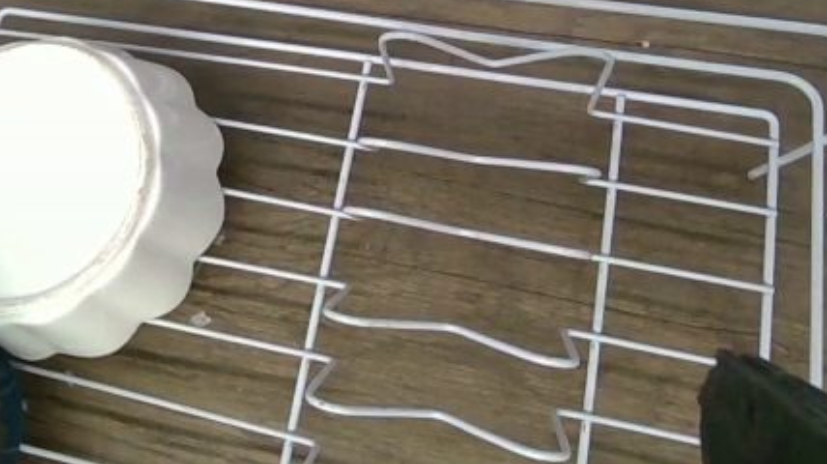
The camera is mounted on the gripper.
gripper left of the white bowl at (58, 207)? no
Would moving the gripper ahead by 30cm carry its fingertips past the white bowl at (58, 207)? yes
